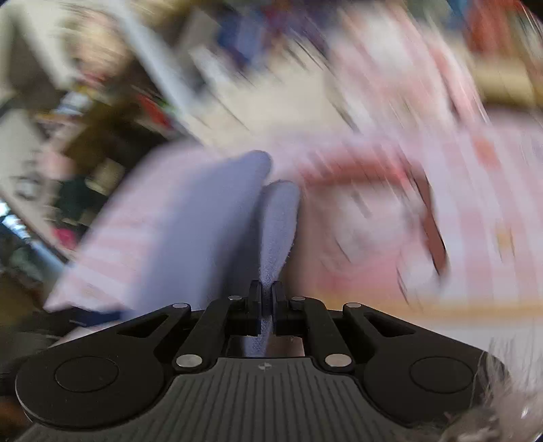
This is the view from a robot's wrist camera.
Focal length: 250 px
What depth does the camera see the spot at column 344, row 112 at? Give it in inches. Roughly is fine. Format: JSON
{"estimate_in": 14}
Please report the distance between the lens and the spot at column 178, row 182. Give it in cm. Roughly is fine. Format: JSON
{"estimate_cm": 49}
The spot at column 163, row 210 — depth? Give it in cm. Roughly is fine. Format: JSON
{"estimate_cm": 44}
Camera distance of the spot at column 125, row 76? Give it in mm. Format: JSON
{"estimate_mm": 606}
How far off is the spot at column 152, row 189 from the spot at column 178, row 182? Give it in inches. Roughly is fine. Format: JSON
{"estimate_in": 4}
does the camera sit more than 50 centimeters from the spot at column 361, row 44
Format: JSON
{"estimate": false}
